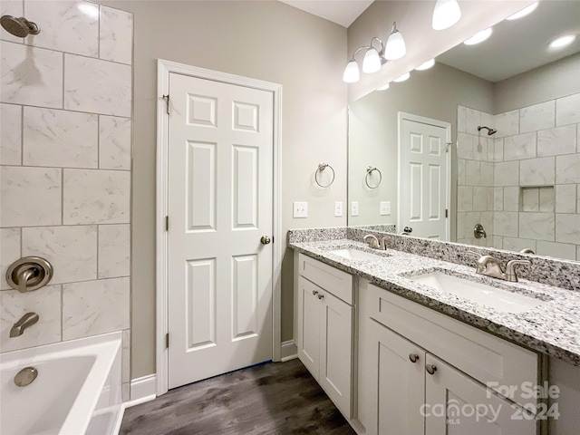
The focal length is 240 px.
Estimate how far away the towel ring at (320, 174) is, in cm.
197.9
